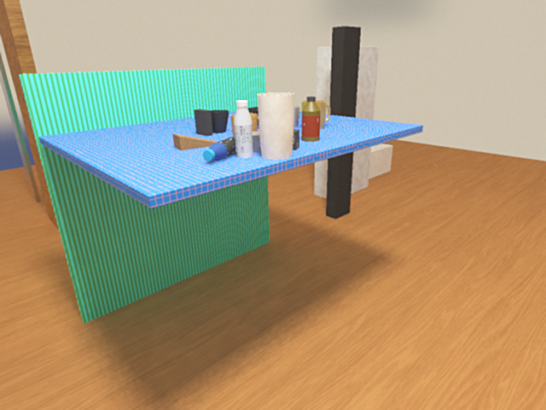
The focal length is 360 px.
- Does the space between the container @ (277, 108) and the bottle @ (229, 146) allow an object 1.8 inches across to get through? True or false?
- true
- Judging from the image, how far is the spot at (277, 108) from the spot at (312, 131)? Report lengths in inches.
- 11.4 inches
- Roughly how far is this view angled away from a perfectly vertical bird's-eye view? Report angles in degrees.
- 69°
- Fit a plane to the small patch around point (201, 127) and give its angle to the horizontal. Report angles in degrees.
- 90°
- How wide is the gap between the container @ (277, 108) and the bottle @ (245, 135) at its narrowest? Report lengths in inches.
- 0.8 inches
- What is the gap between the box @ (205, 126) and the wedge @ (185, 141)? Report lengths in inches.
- 4.3 inches
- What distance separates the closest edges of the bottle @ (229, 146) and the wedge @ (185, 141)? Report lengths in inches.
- 4.1 inches
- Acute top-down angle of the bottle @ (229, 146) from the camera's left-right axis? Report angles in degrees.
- 68°
